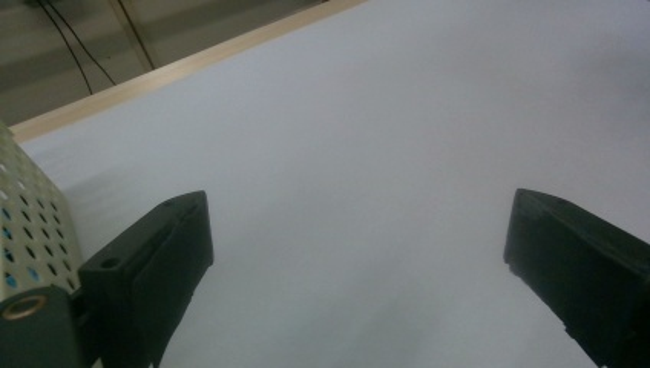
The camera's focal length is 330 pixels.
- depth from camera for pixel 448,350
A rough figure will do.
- 16 centimeters.
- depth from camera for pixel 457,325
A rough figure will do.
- 17 centimeters.
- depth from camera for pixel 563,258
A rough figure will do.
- 7 centimeters.
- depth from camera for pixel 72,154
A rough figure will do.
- 30 centimeters.
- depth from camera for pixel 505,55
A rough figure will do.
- 35 centimeters.
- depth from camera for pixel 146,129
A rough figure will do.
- 32 centimeters.
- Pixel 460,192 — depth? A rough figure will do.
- Estimated at 23 centimeters.
